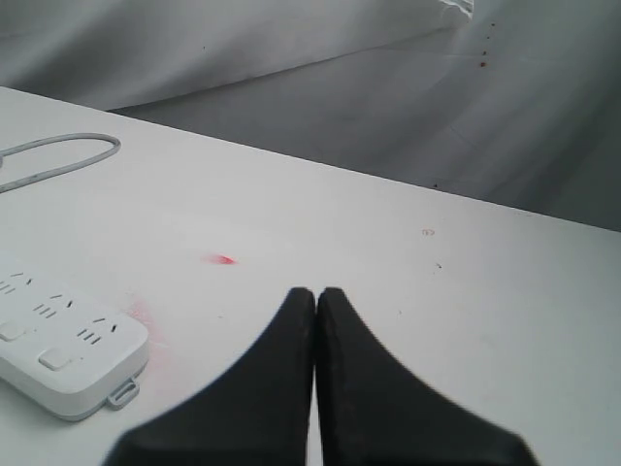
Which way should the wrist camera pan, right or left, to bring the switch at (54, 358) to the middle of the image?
left
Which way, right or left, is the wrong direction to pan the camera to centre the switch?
right
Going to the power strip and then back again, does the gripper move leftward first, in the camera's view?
yes
